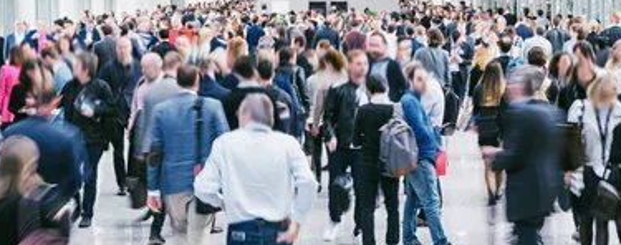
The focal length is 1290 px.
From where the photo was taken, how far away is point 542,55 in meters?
11.5

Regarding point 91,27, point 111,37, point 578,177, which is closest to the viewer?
point 578,177

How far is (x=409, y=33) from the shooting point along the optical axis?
19655 millimetres

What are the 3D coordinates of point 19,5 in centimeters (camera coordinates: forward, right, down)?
(2950, -660, -265)

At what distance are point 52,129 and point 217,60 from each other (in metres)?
5.85

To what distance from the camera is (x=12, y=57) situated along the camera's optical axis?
42.8ft

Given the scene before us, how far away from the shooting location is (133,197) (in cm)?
998

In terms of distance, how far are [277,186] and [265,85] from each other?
3465 millimetres

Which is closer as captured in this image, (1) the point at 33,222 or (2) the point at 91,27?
(1) the point at 33,222

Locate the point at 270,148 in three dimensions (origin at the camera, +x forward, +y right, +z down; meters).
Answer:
(6.96, -0.21, 0.14)

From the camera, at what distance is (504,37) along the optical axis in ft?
50.3

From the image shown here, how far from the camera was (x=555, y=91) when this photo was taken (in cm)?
1203

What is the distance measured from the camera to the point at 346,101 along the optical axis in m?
10.9

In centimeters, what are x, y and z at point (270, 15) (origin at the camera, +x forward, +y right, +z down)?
(3345, -103, -277)

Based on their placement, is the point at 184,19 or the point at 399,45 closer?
the point at 399,45

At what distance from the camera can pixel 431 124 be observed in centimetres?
1119

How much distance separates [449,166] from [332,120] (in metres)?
5.02

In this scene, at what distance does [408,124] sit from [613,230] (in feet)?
8.18

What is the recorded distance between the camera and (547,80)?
12.4m

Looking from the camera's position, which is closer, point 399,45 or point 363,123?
point 363,123

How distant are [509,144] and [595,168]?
131cm

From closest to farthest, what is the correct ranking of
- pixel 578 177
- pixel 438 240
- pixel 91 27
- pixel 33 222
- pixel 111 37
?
pixel 33 222, pixel 578 177, pixel 438 240, pixel 111 37, pixel 91 27

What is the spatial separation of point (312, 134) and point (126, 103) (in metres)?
1.90
